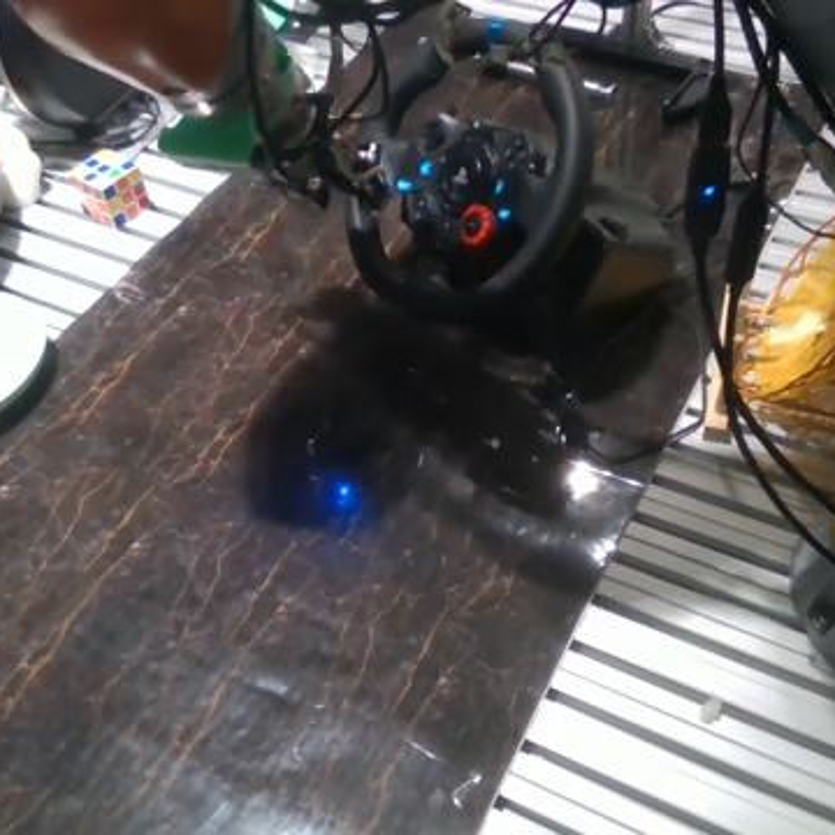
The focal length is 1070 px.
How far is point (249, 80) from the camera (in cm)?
75.0
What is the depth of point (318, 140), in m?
0.870
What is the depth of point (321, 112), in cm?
87.2
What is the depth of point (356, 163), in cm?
90.6
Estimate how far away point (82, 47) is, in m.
0.654
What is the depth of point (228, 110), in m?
0.765
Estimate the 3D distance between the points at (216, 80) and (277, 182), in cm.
25.3
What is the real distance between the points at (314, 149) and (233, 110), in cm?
11.0
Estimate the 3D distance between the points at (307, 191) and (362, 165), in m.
0.104
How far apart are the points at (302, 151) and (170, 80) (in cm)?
17.0
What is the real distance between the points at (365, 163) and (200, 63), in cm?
22.2
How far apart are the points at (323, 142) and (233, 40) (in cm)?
17.2
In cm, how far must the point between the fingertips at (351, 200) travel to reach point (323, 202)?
2.7
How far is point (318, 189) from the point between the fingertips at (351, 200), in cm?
3.2
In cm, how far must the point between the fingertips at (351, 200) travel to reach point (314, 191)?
3.7
